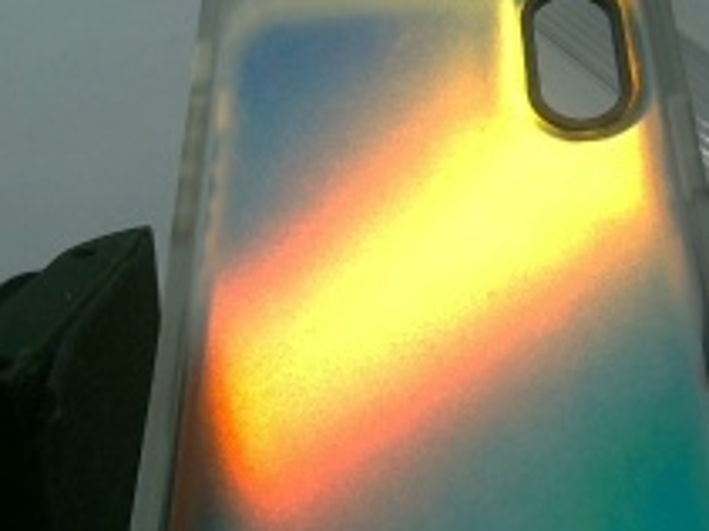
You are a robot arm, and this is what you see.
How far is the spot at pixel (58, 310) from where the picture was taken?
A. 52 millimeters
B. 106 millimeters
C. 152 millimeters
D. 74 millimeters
D
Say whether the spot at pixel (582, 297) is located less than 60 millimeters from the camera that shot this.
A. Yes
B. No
B
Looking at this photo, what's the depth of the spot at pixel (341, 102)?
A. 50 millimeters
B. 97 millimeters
B
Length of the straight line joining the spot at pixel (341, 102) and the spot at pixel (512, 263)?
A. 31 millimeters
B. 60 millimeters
A
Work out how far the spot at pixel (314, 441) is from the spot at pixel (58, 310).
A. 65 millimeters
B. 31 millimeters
B
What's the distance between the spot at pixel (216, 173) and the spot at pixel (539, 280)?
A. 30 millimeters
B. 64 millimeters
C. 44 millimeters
C
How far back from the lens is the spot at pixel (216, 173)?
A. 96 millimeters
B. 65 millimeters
A
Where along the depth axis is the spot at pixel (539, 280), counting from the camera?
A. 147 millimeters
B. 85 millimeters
B
